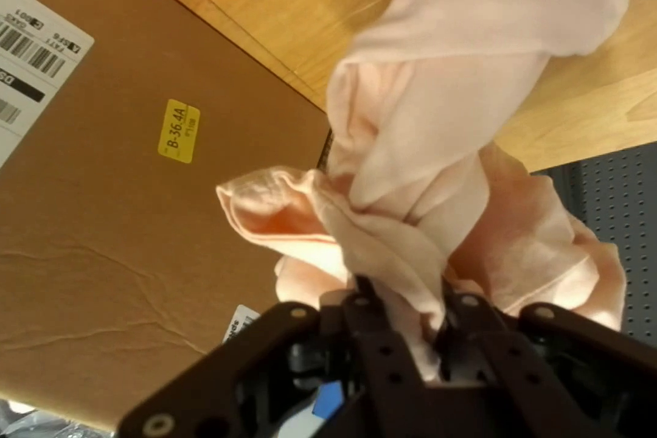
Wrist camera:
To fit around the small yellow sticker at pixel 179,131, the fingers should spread 2.8 cm.
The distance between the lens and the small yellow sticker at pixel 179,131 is 34.2 cm.
